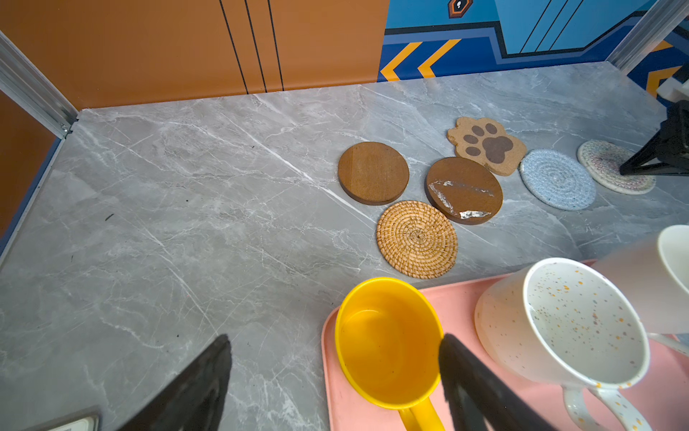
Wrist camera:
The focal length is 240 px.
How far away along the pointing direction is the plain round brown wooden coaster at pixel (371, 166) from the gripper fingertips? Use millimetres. Something like 300 mm.
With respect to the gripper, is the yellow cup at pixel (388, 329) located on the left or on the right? The answer is right.
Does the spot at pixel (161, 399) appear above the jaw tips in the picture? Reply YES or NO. NO.
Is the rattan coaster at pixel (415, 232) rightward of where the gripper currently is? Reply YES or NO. YES
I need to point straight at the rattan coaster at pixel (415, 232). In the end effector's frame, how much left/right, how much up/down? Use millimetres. Move the gripper 110 mm right and 82 mm down.
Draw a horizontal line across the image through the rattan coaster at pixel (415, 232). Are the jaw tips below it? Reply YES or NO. YES.
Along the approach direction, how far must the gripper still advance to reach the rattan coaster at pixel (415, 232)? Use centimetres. 21.7 cm along the approach axis.
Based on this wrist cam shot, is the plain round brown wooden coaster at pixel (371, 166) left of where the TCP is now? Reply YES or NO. NO
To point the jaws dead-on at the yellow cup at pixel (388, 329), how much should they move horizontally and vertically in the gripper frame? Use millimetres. In gripper coordinates, pointing the fingers straight at the yellow cup at pixel (388, 329) calls for a shift of 60 mm right and 137 mm down.
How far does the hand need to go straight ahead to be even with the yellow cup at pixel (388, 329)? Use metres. About 0.118 m.
